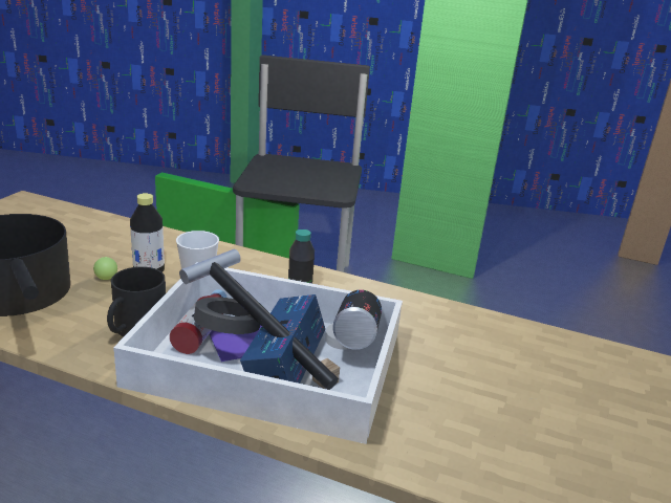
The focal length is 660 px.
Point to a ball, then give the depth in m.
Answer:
[105, 268], 1.294 m

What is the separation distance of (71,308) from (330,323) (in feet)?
1.580

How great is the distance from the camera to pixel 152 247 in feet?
4.334

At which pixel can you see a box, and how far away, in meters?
[279,350], 0.998 meters

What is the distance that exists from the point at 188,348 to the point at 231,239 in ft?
4.787

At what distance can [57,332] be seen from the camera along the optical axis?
114.7 cm

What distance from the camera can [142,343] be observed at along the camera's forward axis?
1.067 m

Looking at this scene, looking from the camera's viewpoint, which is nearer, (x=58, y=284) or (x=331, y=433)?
(x=331, y=433)

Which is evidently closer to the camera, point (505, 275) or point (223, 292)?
point (223, 292)

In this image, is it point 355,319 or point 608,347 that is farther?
point 608,347

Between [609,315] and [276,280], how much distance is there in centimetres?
186.9

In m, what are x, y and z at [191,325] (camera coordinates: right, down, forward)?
(-0.241, 0.124, 1.098)

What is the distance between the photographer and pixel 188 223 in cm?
258.9

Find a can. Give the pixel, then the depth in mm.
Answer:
(358, 320), 1079 mm

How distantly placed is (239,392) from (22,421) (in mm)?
1176

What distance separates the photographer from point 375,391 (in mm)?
961

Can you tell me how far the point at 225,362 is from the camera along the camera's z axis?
1.104 metres

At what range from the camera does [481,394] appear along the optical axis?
3.557 feet

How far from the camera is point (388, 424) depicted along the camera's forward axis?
3.283 feet

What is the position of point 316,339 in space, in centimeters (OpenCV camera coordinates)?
(-3.3, 15.0, 112.5)

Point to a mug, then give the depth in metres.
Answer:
(133,302), 1.114 metres
